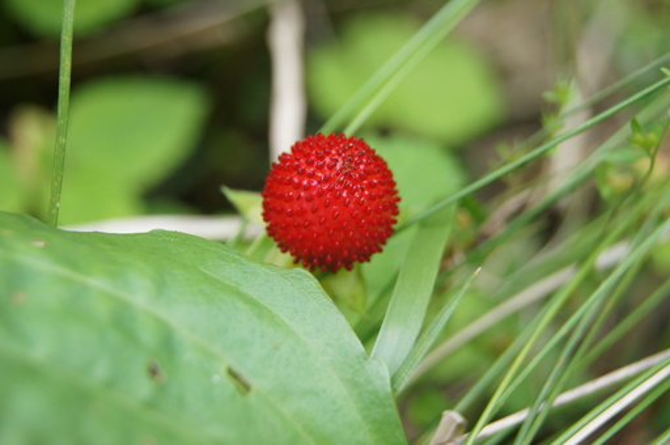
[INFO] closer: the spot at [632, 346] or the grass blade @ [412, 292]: the grass blade @ [412, 292]
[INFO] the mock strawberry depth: 3.9 in
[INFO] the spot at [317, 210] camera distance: 3.9 in
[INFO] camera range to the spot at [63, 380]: 3.2 in
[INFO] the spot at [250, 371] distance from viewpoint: 3.5 in
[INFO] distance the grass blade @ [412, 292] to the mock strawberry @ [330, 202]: 0.4 in
